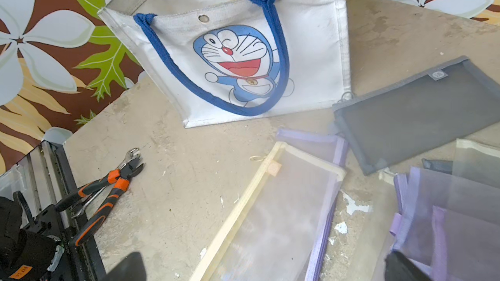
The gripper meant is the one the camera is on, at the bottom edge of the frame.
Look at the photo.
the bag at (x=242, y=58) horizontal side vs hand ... Left.
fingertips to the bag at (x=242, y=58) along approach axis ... 304 millimetres.
